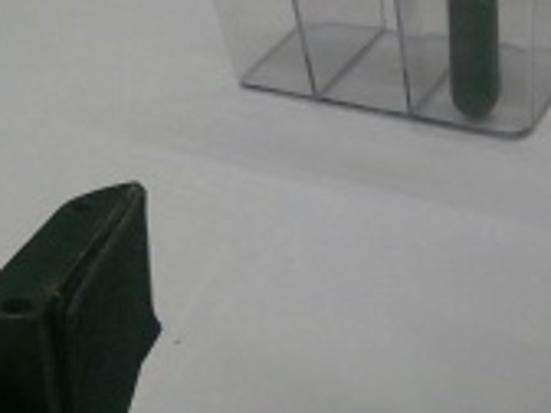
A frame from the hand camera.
[request] Need depth of the spot at column 493, row 408 from the camera. Give it in millimeters.
[reply] Around 167 millimeters.
[request] Depth reading at the spot at column 54, row 358? Give it in millimeters.
[reply] Looks like 72 millimeters.
[request] How far off is the spot at column 83, row 352 from whoever took this picture? Give it in millimeters.
[reply] Around 76 millimeters.
[request] Would you say the spot at column 506, row 96 lies more than 300 millimeters from where the camera is? Answer yes or no.
[reply] No.
